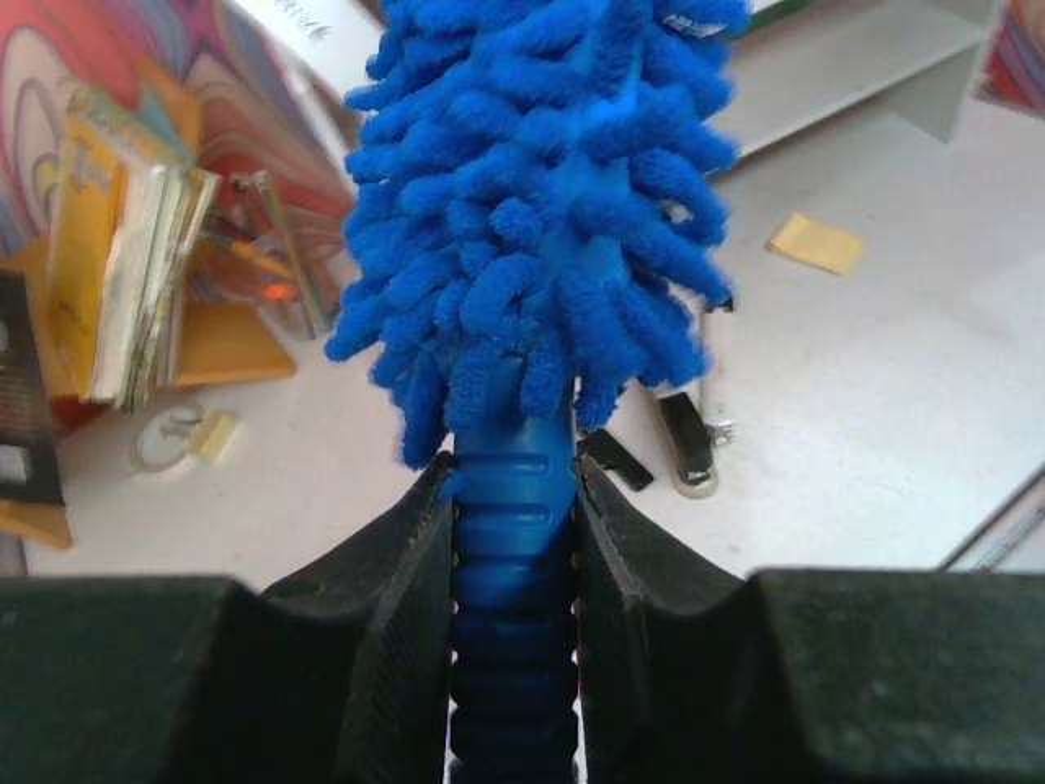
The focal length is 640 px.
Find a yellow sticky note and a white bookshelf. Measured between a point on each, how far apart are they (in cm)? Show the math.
Yellow sticky note: pixel (822, 245), depth ≈ 62.7 cm
White bookshelf: pixel (840, 53), depth ≈ 59.6 cm
Offset across the image ≈ 17.4 cm
Depth offset = 62.7 - 59.6 = 3.1 cm
Distance = √(offset across the image² + depth offset²) = √(17.4² + 3.1²) = 17.7 cm
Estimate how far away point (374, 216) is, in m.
0.133
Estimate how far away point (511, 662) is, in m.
0.113
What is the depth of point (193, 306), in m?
0.735
